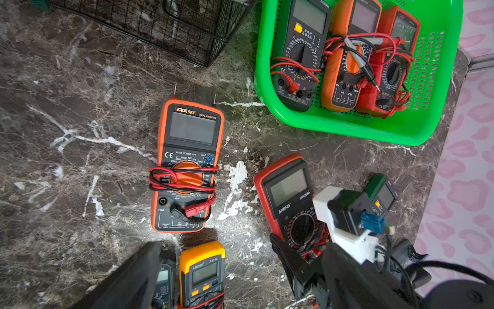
- To pick up the orange multimeter seen at [182, 185], how wide is it across?
- 3.0 inches
- Longest visible extent of the orange multimeter seen at [182, 185]?
- 6.6 inches
- From the green basket seen at [407, 129], how far is the yellow ANENG meter seen at [201, 267]?
- 17.0 inches
